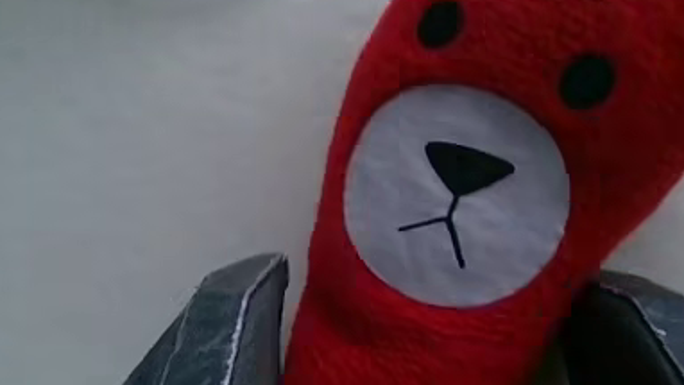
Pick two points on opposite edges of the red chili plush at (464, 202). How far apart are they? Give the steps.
Physical span ~ 3.6 cm
Edges: (335, 130), (595, 275)
Span in the image = sqrt((595 - 335)**2 + (275 - 130)**2) = 298 px
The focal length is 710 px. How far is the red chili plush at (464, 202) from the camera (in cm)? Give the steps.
Depth = focal length * physical span / span in the image = 710 * 3.6 / 298 = 8.6 cm
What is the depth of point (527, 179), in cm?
7.9
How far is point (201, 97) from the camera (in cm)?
12.2
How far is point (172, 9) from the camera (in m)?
0.127
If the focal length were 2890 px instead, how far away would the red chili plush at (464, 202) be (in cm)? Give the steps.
Depth = focal length * physical span / span in the image = 2890 * 3.6 / 298 = 34.9 cm
